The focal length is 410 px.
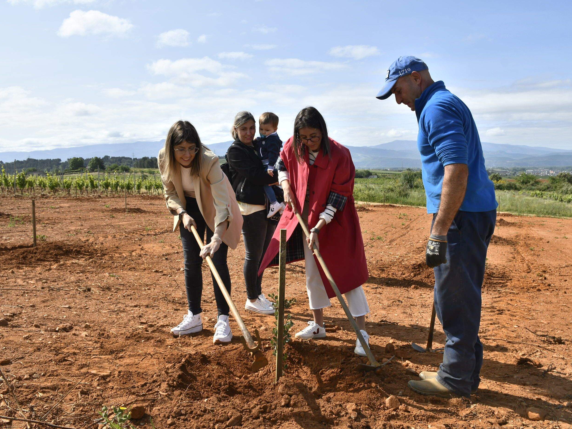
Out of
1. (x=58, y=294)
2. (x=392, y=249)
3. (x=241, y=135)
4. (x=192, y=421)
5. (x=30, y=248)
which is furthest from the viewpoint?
(x=392, y=249)

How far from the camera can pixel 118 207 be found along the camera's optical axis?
1777 centimetres

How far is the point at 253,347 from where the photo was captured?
248cm

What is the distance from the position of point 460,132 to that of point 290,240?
1.65 metres

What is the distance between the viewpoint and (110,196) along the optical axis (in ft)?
85.0

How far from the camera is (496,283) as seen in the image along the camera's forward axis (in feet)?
20.4

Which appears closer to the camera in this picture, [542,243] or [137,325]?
[137,325]

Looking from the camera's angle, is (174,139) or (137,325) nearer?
(174,139)

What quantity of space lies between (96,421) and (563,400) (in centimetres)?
291

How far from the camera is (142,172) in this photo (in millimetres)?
57786

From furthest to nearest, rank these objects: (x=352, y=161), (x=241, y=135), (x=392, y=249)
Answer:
(x=392, y=249)
(x=241, y=135)
(x=352, y=161)

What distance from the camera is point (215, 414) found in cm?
242

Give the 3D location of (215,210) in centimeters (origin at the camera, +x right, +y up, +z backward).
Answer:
(-60, 3, -353)

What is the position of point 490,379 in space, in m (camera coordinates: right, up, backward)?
(1.51, -1.21, -2.99)

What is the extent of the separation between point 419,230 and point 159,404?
32.8ft

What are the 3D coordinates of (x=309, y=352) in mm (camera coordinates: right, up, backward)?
(189, -1094, -3264)

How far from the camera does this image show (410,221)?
1354cm

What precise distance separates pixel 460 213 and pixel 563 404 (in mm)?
1482

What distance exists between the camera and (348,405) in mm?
2525

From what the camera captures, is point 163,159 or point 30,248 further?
point 30,248

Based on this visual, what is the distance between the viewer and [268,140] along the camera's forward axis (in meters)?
4.08

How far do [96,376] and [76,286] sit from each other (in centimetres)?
275

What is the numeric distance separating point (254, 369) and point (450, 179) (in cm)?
170
